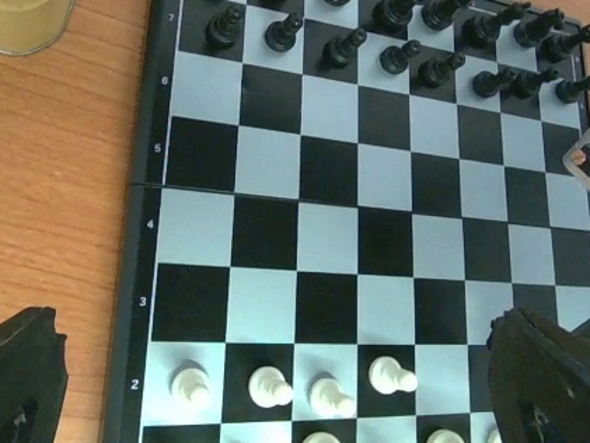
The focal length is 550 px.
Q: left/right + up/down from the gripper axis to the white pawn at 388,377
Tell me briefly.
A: Shift 5 cm right and 13 cm down.
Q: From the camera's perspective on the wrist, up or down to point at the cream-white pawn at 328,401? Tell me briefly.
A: The gripper should go down.
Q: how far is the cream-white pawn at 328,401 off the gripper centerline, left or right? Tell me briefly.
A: 2 cm right, approximately.
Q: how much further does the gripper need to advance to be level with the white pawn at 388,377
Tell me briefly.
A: The white pawn at 388,377 is 11 cm ahead.
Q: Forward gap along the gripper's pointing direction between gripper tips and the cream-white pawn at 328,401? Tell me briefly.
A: Around 9 cm to go.
